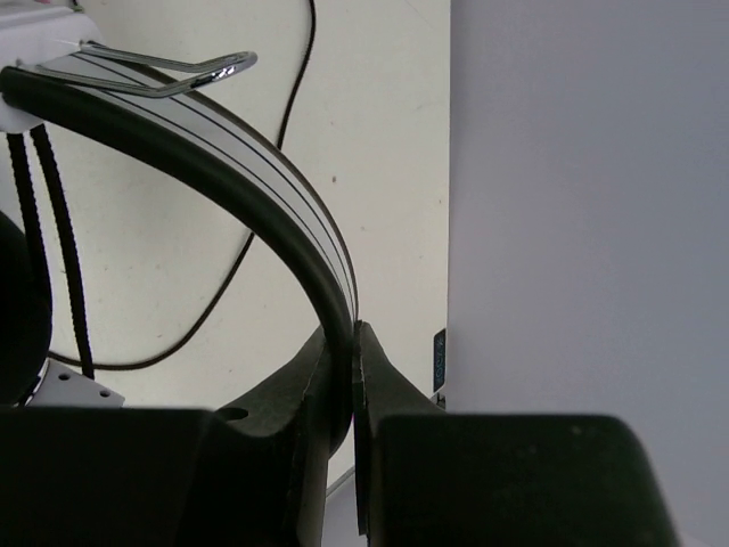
Question: Pick the nearer of pixel (288, 46) and pixel (595, 366).
Answer: pixel (288, 46)

Question: I need to know which is nearer the camera, pixel (156, 312) or pixel (608, 511).
Answer: pixel (608, 511)

Question: I want the depth gap: how far behind pixel (459, 465) is pixel (614, 127) (cm)? Number only.
Answer: 44.4

Question: How far away from the viewer does pixel (686, 434) sit (cm)? Number only.
Answer: 52.4

